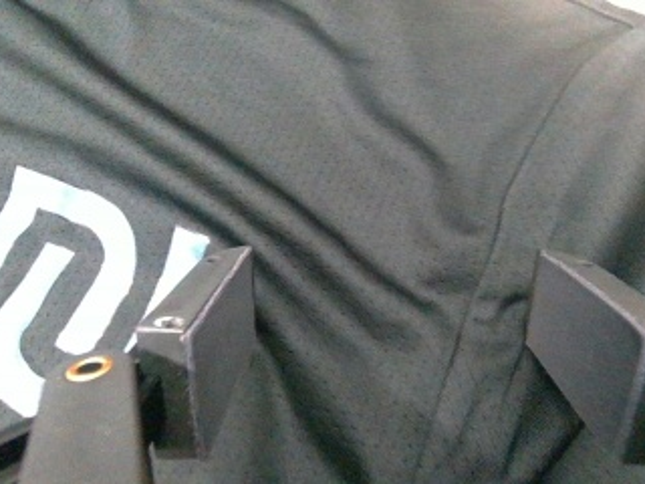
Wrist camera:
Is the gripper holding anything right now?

No, its jaws are open and nothing is clamped between them.

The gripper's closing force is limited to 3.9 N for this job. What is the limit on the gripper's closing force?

3.9 N

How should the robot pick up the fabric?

Pinch a raised fold gently and lift slowly so the cloth doesn't snag or stretch.

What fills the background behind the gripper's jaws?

Dark, wrinkled fabric with a seam and a white printed design fills most of the view.

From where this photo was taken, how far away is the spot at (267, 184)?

About 131 mm.

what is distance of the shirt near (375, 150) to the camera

About 135 mm.

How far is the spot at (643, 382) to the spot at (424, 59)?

About 121 mm.

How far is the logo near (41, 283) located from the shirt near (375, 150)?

About 112 mm.

